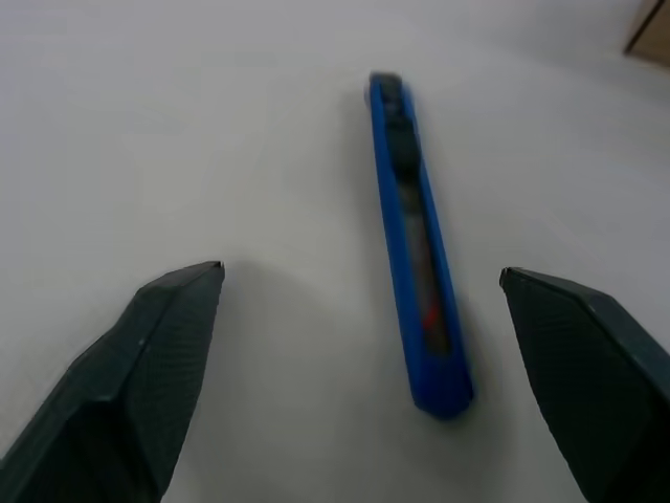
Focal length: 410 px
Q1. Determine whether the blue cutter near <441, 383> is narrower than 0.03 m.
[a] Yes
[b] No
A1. a

